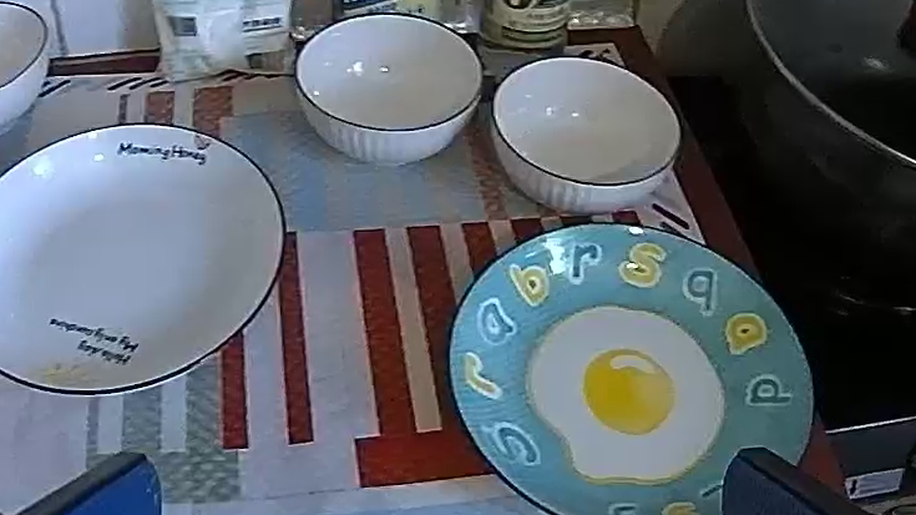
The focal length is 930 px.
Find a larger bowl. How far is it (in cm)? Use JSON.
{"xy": [389, 84], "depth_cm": 61.3}
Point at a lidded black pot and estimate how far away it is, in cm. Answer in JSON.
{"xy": [910, 100], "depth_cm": 51.4}
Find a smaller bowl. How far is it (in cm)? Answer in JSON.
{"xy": [586, 134], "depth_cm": 59.5}
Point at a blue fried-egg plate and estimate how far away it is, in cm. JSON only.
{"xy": [629, 380], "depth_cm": 49.8}
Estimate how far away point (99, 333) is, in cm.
49.3
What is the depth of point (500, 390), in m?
0.487
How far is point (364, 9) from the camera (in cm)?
61.5
